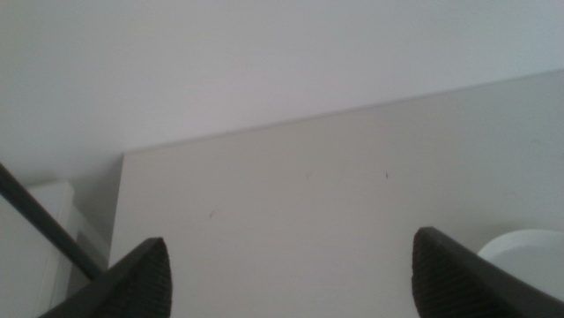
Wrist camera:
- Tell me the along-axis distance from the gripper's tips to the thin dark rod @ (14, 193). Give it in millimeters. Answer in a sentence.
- Along where the gripper points, the separation between its tips and the thin dark rod @ (14, 193) is 235 mm.
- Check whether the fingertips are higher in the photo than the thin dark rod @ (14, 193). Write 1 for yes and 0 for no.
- 0.
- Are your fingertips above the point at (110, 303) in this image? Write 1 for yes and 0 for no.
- 1.
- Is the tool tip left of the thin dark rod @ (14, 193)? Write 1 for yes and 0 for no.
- 0
